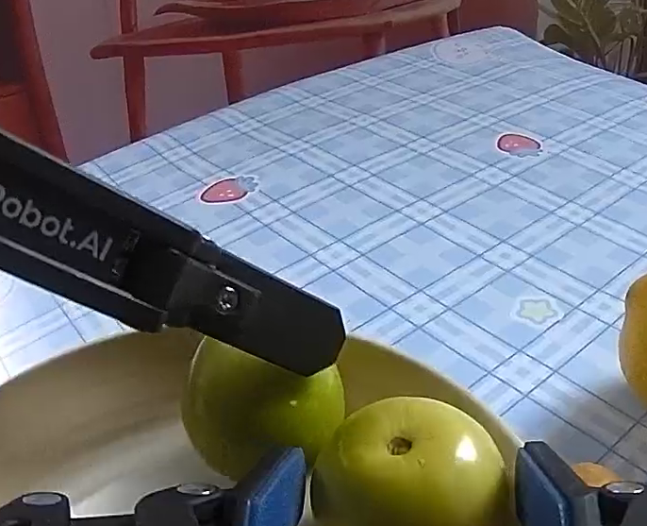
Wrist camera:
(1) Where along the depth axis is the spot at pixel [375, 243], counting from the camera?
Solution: 28.9 cm
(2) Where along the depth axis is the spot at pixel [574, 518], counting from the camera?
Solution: 8.8 cm
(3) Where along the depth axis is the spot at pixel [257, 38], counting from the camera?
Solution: 78.2 cm
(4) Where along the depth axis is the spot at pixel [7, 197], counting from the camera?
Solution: 11.5 cm
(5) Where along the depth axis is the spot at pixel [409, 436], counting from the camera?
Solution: 12.3 cm
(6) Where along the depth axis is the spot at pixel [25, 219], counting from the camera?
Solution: 11.8 cm
